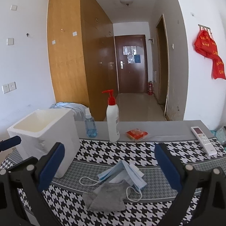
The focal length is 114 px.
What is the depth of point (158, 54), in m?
2.27
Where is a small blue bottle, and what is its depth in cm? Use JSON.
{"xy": [90, 124], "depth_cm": 46.3}
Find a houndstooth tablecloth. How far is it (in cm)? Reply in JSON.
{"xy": [127, 152], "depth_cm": 37.5}
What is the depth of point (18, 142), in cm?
17.4
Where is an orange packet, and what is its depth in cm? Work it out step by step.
Pixel: (137, 133)
Edge pixels: (126, 134), (147, 134)
Span in pixels = 147 − 126 = 21 px
Physical span ≈ 8.6 cm
Distance = focal length × physical span / span in pixels = 114 × 8.6 / 21 = 46.7 cm
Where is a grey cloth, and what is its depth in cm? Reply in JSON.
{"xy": [109, 194], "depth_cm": 21.4}
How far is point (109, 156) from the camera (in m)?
0.37
